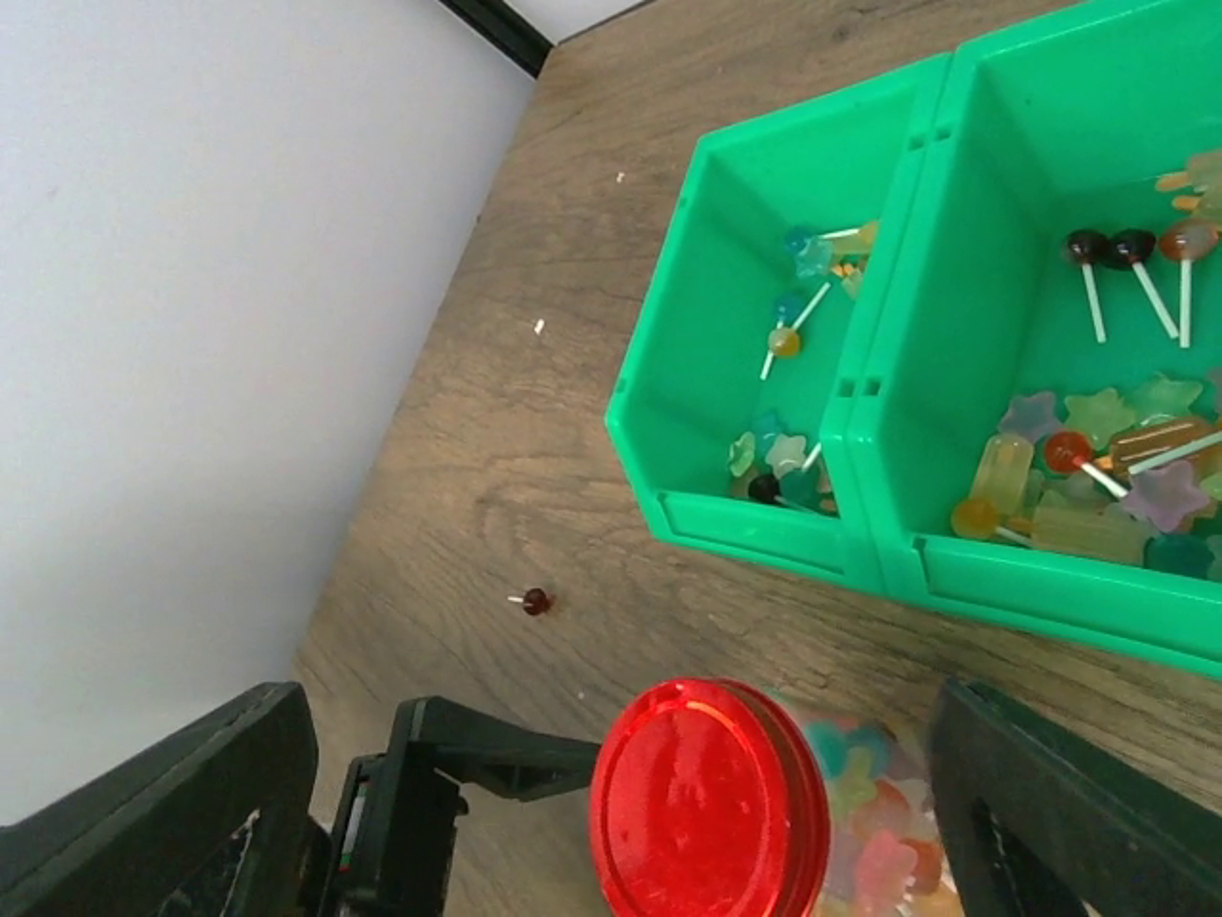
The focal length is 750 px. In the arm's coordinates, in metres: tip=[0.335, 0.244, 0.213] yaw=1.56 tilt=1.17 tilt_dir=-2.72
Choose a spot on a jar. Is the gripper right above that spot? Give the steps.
Jar: pixel (745, 801)
Where the gripper would land: (1101, 830)
Error right in the image ≈ -0.038 m
Error up in the image ≈ 0.002 m
Image right, in the arm's axes = (cos(yaw), sin(yaw)) = (cos(1.56), sin(1.56)) = (0.011, 1.000)
Image up, in the arm's axes = (-sin(yaw), cos(yaw)) = (-1.000, 0.011)
Move = error right × image right + error up × image up = -0.038 × (0.011, 1.000) + 0.002 × (-1.000, 0.011) = (-0.002, -0.038) m
Goal = tip + move = (0.335, 0.244) + (-0.002, -0.038) = (0.333, 0.206) m
Length of the move = √((-0.002)² + (-0.038)²) = 0.038 m
Lined up (within 0.02 m)? 0.038 ≥ 0.02, so no
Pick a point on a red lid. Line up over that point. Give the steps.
Red lid: pixel (711, 822)
Where the gripper would land: (1101, 830)
Error right in the image ≈ -0.049 m
Error up in the image ≈ -0.003 m
Image right, in the arm's axes = (cos(yaw), sin(yaw)) = (cos(1.56), sin(1.56)) = (0.011, 1.000)
Image up, in the arm's axes = (-sin(yaw), cos(yaw)) = (-1.000, 0.011)
Move = error right × image right + error up × image up = -0.049 × (0.011, 1.000) + (-0.003) × (-1.000, 0.011) = (0.002, -0.049) m
Goal = tip + move = (0.335, 0.244) + (0.002, -0.049) = (0.337, 0.195) m
Length of the move = √(0.002² + (-0.049)²) = 0.049 m
Lined up before moving (within 0.02 m)? 0.049 ≥ 0.02, so no
